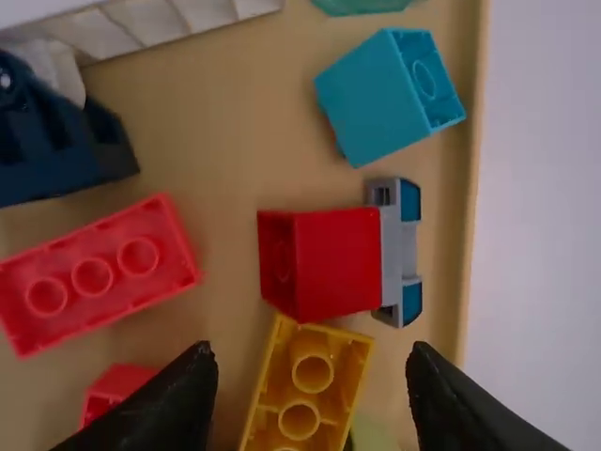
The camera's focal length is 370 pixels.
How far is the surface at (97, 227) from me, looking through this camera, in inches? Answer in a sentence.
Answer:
Measured from the camera, the surface at (97, 227) is 4.5 inches away.
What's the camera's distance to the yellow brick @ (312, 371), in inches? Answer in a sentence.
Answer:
The estimated depth of the yellow brick @ (312, 371) from the camera is 4.6 inches.
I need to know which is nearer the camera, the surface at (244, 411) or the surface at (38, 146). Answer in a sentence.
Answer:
Measured from the camera, the closer of the surface at (244, 411) and the surface at (38, 146) is the surface at (38, 146).
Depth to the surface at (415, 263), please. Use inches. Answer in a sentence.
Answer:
The camera depth at the surface at (415, 263) is 5.0 inches.
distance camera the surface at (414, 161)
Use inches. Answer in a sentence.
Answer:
The distance from the camera to the surface at (414, 161) comes out to 5.2 inches.
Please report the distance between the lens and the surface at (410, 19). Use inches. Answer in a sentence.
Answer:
In this image, the depth of the surface at (410, 19) is roughly 5.0 inches.
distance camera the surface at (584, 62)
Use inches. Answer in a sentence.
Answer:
From the viewpoint of this photo, the surface at (584, 62) is 5.3 inches away.
